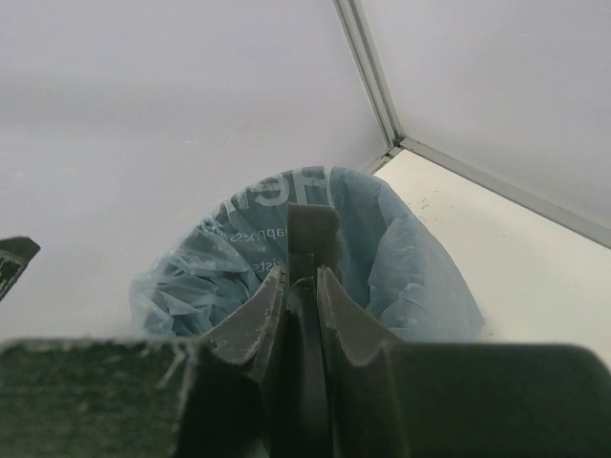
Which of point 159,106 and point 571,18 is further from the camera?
point 159,106

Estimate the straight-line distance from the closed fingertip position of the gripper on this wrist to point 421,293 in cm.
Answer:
10.5

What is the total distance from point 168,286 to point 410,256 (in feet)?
0.706

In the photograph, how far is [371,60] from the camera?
648 mm

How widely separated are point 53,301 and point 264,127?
0.451 meters

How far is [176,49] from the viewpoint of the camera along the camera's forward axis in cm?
50.9

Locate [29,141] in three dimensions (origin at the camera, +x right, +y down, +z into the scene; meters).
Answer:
(-0.361, -0.117, 0.477)

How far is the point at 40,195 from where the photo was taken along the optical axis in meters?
0.514

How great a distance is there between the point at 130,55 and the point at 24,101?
14.0 centimetres

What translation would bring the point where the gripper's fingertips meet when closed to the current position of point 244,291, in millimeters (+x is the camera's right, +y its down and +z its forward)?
(-64, 45, 240)

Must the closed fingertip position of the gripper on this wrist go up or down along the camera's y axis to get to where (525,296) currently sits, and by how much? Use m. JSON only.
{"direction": "down", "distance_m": 0.062}

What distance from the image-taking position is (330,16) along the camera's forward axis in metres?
0.597

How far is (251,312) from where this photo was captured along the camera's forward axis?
0.319 ft

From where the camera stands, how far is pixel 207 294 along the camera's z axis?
13.76 inches

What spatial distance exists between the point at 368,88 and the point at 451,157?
198 millimetres

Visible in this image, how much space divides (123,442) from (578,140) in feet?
1.723

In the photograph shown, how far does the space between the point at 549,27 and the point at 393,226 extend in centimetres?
28.3

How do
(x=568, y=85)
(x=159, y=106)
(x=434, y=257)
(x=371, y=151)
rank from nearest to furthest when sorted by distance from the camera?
(x=434, y=257) → (x=568, y=85) → (x=159, y=106) → (x=371, y=151)

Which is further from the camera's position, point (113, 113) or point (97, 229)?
point (97, 229)

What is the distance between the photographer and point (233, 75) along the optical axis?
567 millimetres

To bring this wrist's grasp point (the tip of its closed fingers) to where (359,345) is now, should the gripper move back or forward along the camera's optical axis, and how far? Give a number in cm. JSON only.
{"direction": "back", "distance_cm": 7.5}

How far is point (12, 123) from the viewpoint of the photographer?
18.10 inches

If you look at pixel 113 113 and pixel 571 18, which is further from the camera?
pixel 113 113

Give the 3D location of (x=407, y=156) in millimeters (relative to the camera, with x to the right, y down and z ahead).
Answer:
(190, -142, 702)

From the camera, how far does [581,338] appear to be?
404 mm

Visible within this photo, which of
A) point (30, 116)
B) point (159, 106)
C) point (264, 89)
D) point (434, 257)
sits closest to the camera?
point (434, 257)

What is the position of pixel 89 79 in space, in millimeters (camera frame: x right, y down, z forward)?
(-282, -197, 477)
